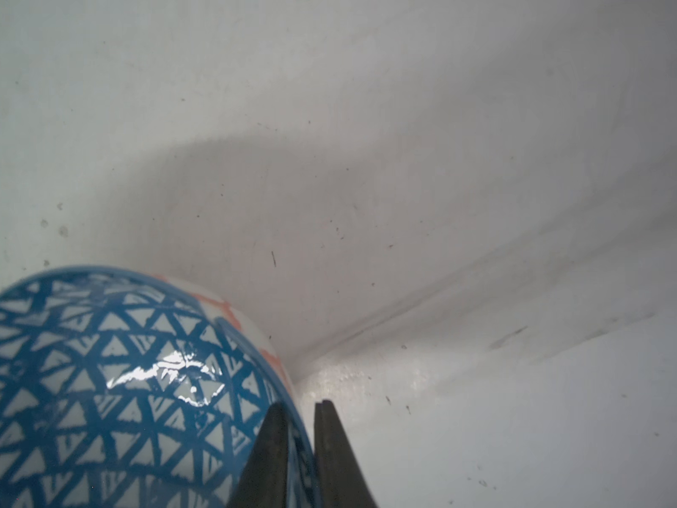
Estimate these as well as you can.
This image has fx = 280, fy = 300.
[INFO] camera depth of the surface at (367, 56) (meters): 0.11
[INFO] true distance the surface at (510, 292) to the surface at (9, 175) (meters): 0.23
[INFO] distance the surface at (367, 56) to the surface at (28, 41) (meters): 0.15
